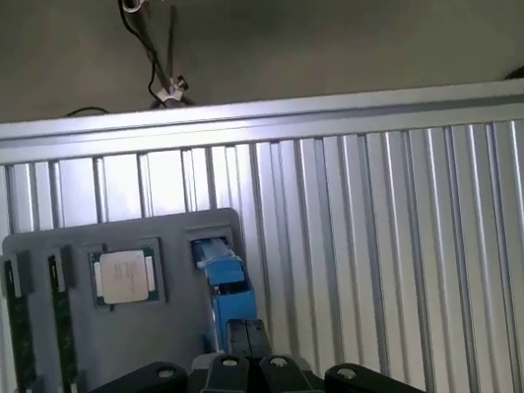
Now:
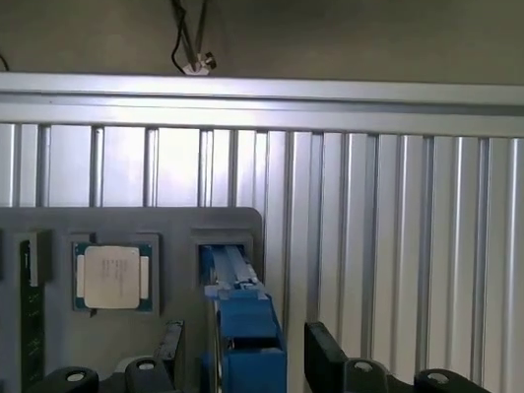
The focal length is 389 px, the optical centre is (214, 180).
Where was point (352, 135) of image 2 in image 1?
[302, 140]
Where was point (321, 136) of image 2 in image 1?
[278, 144]
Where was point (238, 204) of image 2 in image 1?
[219, 206]
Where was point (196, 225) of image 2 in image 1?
[187, 226]
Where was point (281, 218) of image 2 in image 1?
[254, 213]
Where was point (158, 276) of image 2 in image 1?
[161, 271]
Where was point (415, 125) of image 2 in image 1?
[349, 127]
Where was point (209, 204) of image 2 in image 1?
[195, 209]
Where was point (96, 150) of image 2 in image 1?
[97, 176]
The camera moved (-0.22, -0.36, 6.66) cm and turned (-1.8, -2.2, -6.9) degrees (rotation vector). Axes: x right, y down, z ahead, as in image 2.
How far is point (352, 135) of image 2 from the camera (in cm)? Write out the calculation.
In image 1: (302, 140)
Lens distortion: small
With the camera's turn undone = (302, 140) rotated by (1.8, 2.2, 6.9) degrees = (323, 139)
Parallax in x = 323 - 352 = -29 px
Pixels from centre = 323 - 214 = 109 px
Depth = (focal length * move right - pixels from centre * move ahead) / parallax = (389 * (-0.22) - 109 * 6.66) / (-29) = (-85.58 - 725.94) / (-29) = -811.52 / (-29) = 28.0 cm
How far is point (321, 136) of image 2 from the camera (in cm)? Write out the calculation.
In image 1: (278, 144)
Lens distortion: small
With the camera's turn undone = (278, 144) rotated by (1.8, 2.2, 6.9) degrees = (298, 140)
Parallax in x = 298 - 321 = -23 px
Pixels from centre = 298 - 214 = 84 px
Depth = (focal length * move right - pixels from centre * move ahead) / parallax = (389 * (-0.22) - 84 * 6.66) / (-23) = (-85.58 - 559.44) / (-23) = -645.02 / (-23) = 28.0 cm
